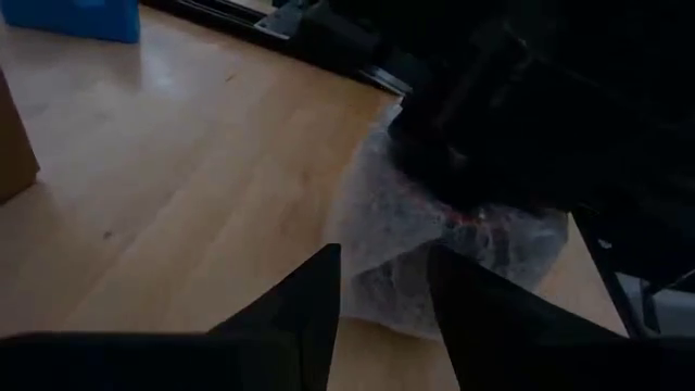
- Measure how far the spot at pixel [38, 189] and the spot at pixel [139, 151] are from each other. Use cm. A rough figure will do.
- 7 cm.
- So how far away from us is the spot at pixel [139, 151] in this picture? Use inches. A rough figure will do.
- 11 in.
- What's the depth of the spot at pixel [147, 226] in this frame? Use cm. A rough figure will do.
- 23 cm.
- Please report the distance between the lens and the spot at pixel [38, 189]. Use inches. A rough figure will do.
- 9 in.
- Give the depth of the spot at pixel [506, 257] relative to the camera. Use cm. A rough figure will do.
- 16 cm.
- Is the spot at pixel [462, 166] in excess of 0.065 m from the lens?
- Yes.
